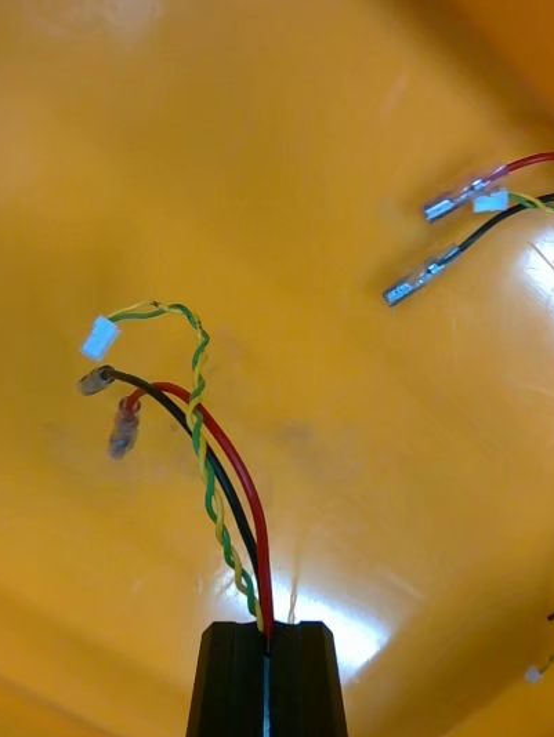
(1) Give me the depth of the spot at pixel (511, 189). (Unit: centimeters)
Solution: 14.2 centimeters
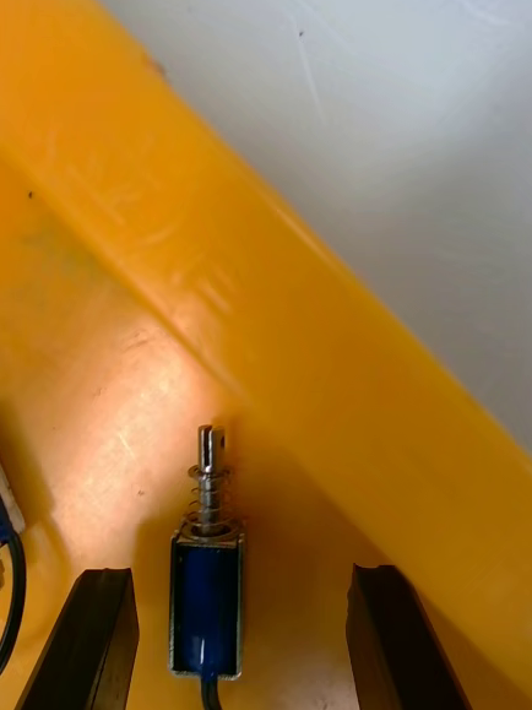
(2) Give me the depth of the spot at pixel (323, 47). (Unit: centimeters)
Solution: 10.7 centimeters
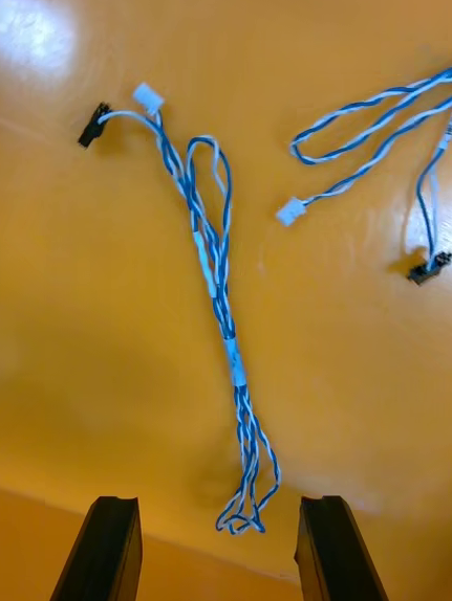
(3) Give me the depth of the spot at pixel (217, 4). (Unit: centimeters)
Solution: 12.1 centimeters
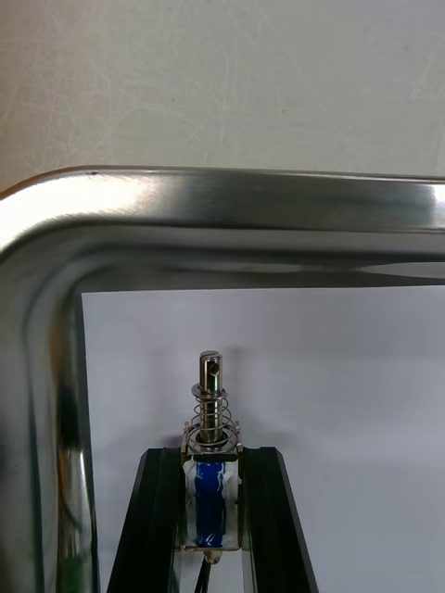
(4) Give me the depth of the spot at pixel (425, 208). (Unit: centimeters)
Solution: 7.8 centimeters
